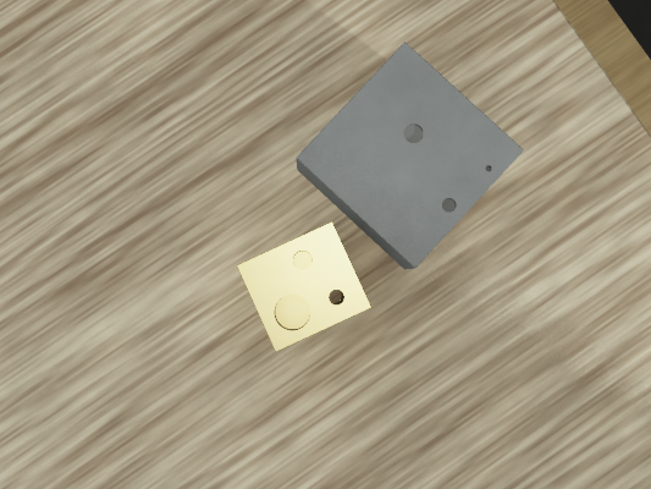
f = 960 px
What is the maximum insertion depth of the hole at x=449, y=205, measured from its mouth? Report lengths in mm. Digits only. 5
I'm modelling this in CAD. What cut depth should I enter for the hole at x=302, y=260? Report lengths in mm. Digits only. 15
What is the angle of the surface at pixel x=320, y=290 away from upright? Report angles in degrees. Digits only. 90
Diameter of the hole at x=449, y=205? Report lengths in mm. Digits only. 9
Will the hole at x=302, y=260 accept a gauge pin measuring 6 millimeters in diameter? Yes
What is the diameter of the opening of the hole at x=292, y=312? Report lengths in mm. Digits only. 24
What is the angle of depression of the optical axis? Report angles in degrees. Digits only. 88
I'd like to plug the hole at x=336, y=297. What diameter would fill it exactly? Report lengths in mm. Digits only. 10
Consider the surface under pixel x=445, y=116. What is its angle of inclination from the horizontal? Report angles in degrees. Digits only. 0
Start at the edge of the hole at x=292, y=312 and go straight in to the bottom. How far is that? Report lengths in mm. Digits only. 19
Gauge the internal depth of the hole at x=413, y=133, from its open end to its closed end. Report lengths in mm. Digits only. 4
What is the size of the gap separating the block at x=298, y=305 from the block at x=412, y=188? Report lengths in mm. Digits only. 13
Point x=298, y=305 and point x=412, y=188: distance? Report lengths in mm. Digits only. 112
